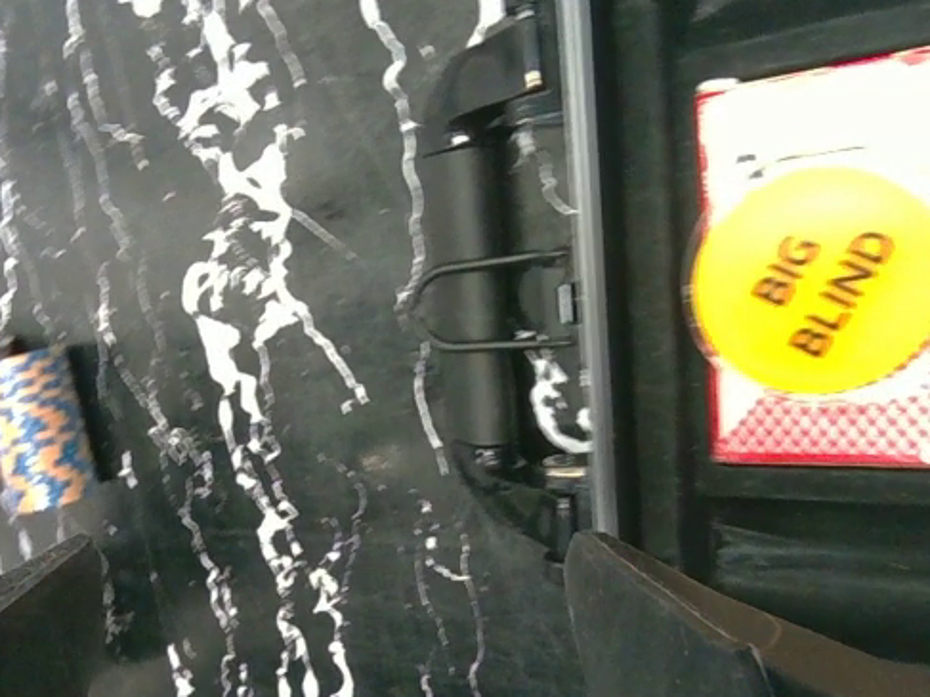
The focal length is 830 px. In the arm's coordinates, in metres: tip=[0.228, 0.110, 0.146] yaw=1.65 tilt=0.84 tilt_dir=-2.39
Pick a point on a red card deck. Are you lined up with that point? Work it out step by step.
Red card deck: at (871, 84)
Spot straight below the gripper: (581, 408)
Offset right in the picture: about 0.068 m
Offset up in the picture: about 0.084 m
Picture right, in the arm's axes = (cos(yaw), sin(yaw)) = (cos(1.65), sin(1.65)) = (-0.079, 0.997)
Picture up, in the arm's axes = (-sin(yaw), cos(yaw)) = (-0.997, -0.079)
Move = offset right * picture right + offset up * picture up = 0.068 * (-0.079, 0.997) + 0.084 * (-0.997, -0.079) = (-0.089, 0.061) m
Target = tip + move = (0.228, 0.110) + (-0.089, 0.061) = (0.139, 0.171) m
Length of the move = sqrt((-0.089)^2 + 0.061^2) = 0.108 m
Lined up (within 0.02 m)? 0.108 >= 0.02, so no
